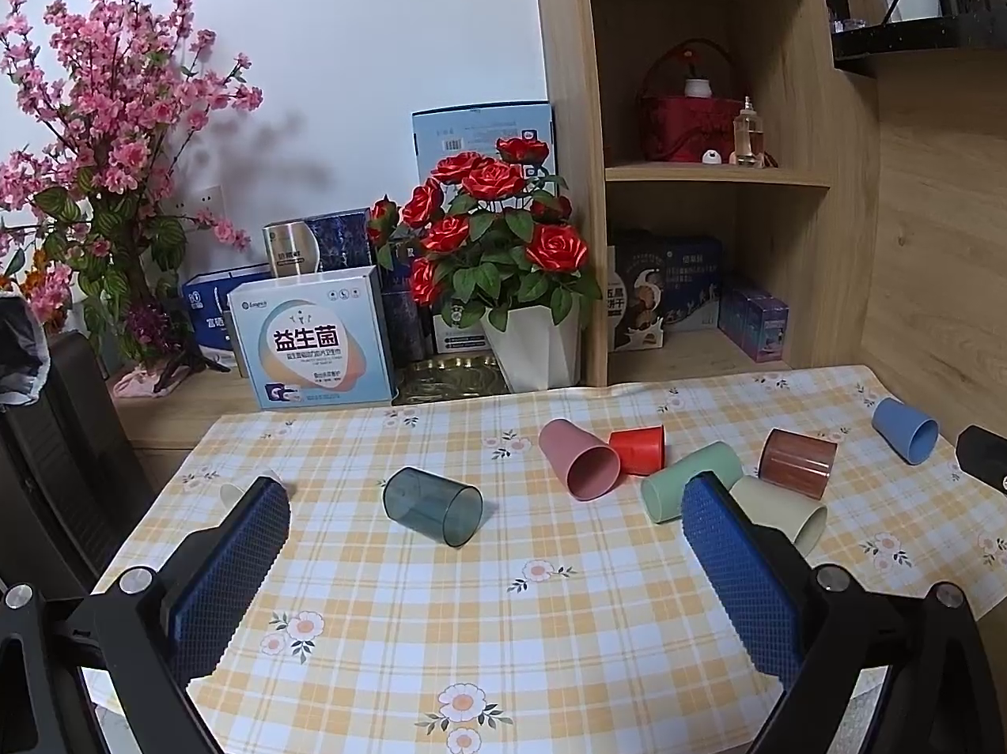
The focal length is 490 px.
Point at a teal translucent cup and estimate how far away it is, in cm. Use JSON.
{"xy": [433, 505], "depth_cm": 47.6}
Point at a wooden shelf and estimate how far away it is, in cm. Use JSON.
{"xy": [708, 177], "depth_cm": 63.0}
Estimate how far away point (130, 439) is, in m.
0.794
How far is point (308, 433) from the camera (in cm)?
73.0
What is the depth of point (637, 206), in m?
0.998
